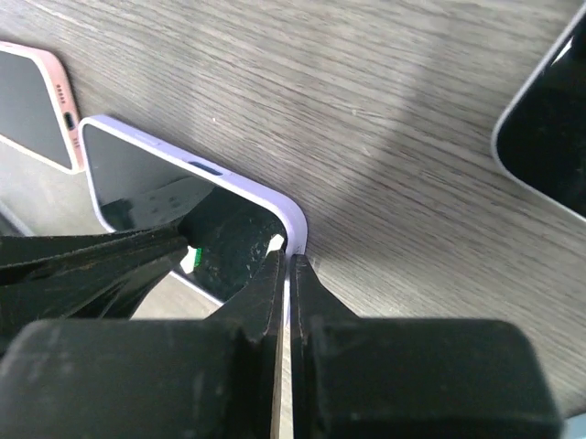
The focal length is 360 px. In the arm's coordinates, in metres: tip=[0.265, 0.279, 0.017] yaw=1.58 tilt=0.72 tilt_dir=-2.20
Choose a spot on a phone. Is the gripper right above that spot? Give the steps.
Phone: at (39, 118)
Going straight down, the gripper lands at: (300, 252)
Error right in the picture ≈ -0.194 m
Error up in the picture ≈ 0.037 m
Picture right, in the arm's axes = (cos(yaw), sin(yaw)) = (cos(1.58), sin(1.58)) = (-0.009, 1.000)
Picture up, in the arm's axes = (-sin(yaw), cos(yaw)) = (-1.000, -0.009)
Move = error right · picture right + error up · picture up = -0.194 · (-0.009, 1.000) + 0.037 · (-1.000, -0.009) = (-0.035, -0.194) m
Target = tip + move = (0.265, 0.279) + (-0.035, -0.194) = (0.230, 0.085) m
Length of the move = √((-0.035)² + (-0.194)²) = 0.197 m
Lined up (within 0.02 m)? 0.197 ≥ 0.02, so no
